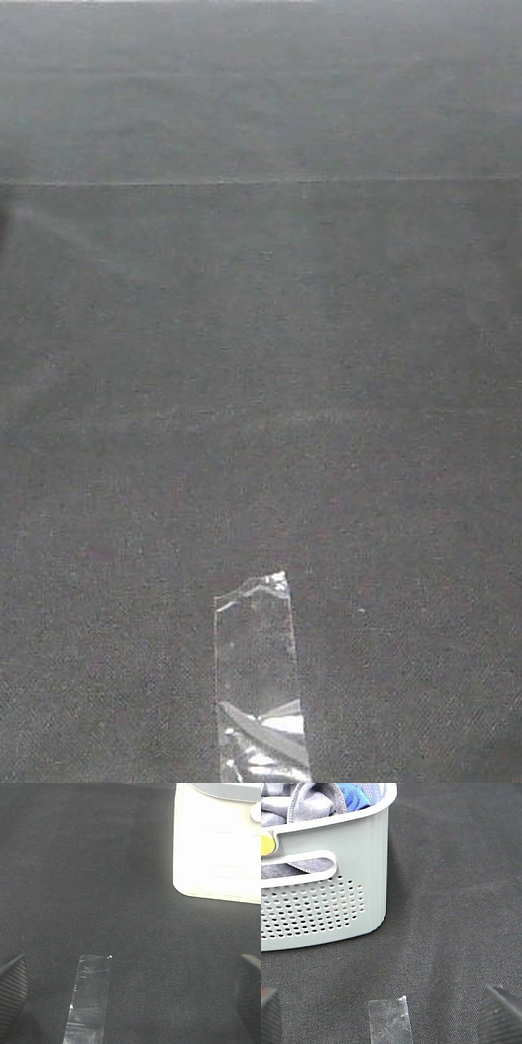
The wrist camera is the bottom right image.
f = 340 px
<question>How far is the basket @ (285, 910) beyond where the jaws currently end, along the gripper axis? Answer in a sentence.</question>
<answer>The approach depth from the fingertips to the basket @ (285, 910) is about 257 mm.</answer>
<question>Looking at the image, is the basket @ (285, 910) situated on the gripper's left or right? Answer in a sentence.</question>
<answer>To grasp the basket @ (285, 910), the jaws have to slide left.</answer>
